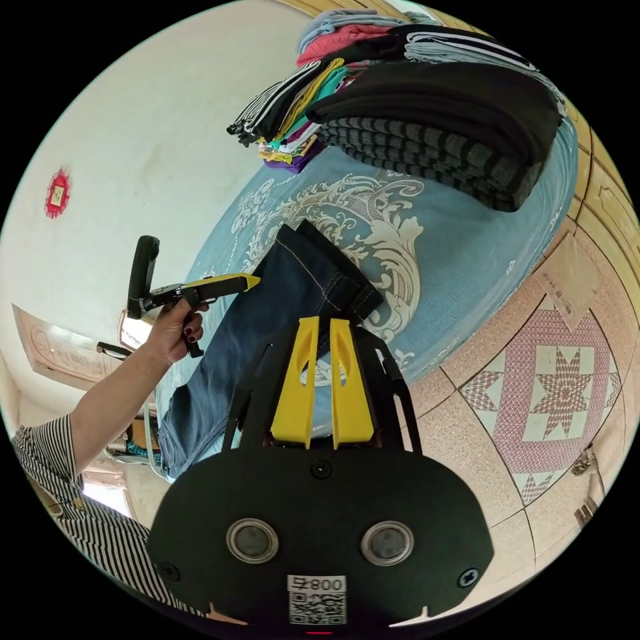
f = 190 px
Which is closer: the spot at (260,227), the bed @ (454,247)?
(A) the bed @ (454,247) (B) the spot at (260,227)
A
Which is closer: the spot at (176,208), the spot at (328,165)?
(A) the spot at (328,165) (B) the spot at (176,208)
A
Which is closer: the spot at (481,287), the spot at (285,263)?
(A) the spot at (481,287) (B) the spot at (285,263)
A
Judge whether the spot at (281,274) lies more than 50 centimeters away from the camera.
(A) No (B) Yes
A
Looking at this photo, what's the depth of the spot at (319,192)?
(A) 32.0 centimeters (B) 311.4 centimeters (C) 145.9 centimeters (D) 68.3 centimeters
A
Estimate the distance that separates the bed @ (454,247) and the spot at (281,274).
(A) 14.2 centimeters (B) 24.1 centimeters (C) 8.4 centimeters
B
